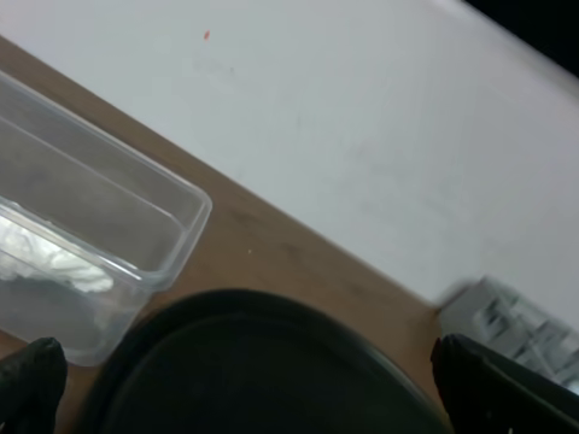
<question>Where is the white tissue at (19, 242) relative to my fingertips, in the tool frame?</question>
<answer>Left 0.157 m, down 0.060 m and forward 0.160 m.</answer>
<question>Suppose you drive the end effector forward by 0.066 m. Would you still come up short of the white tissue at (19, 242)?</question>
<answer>Yes.</answer>
